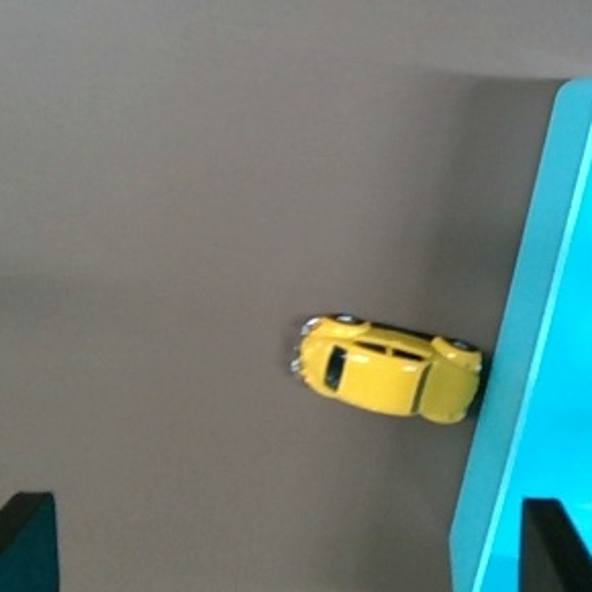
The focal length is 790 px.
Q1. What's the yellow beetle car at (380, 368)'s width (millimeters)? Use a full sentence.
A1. From the image, the width of the yellow beetle car at (380, 368) is estimated at 49 mm.

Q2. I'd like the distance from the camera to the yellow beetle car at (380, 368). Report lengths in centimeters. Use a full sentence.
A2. The yellow beetle car at (380, 368) has a depth from the camera of 44.2 cm.

